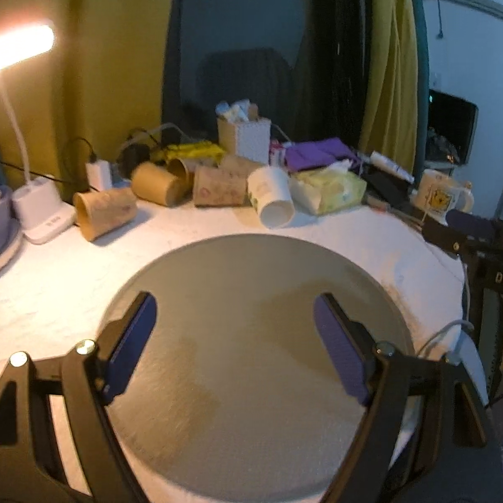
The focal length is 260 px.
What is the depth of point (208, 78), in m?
0.590
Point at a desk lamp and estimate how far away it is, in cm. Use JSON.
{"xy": [44, 215], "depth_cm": 35.1}
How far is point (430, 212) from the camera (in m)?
0.408
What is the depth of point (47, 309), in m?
0.223
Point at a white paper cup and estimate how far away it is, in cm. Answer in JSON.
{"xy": [270, 198], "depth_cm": 35.5}
